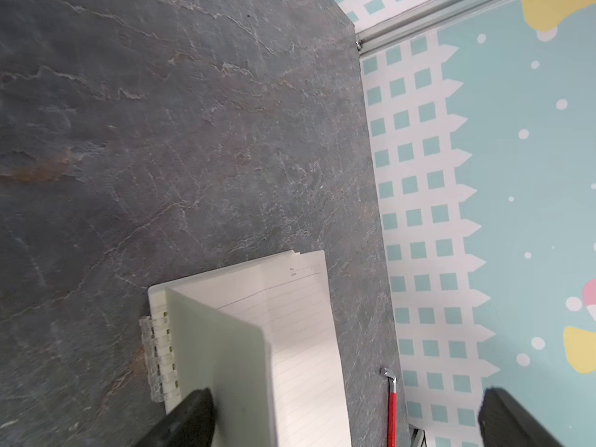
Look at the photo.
Prompt: Estimate depth: the lined page at (x=308, y=344).
Response: 12.3 in

Prompt: Please report the distance between the lens and the spot at pixel (x=99, y=408).
Response: 6.7 in

Prompt: Need depth of the spot at pixel (x=531, y=359) from the camera.
Response: 18.8 in

Prompt: Give the depth of the spot at pixel (x=364, y=158) relative to the camera.
Response: 20.3 in

Prompt: please estimate depth for the spot at pixel (x=411, y=278)
Response: 23.5 in

Prompt: is the spot at pixel (x=556, y=204) further away than 31 in from cam
Response: No

Prompt: Let me know the depth of the spot at pixel (x=123, y=316).
Response: 7.2 in

Prompt: Straight-line distance, the spot at pixel (x=123, y=316) to the spot at pixel (x=531, y=359)?
Response: 23.4 in

